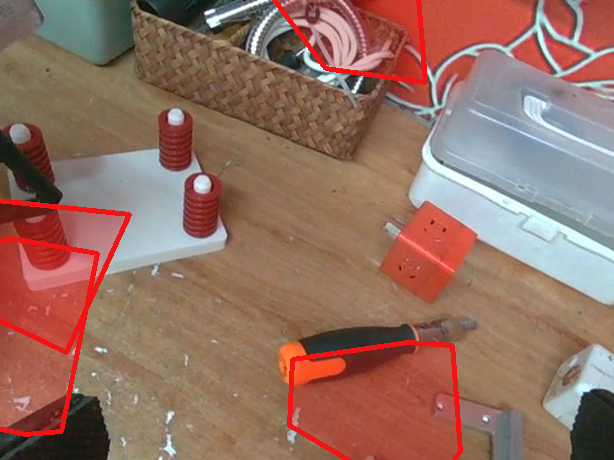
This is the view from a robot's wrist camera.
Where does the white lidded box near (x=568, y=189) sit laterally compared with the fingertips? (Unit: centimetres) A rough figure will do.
21 right
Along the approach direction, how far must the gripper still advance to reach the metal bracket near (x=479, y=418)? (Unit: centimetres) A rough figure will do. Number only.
23
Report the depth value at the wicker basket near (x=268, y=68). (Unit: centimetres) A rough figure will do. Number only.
48
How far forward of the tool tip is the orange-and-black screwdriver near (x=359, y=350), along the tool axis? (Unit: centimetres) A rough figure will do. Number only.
24
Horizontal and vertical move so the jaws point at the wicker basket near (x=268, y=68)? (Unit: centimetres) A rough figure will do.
7 left and 1 up
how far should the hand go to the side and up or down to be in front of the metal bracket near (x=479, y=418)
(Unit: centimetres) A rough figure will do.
11 right and 24 down
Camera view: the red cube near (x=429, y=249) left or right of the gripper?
right
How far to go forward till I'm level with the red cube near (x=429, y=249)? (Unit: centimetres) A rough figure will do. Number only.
32
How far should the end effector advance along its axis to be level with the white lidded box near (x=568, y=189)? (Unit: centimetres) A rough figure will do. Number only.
36
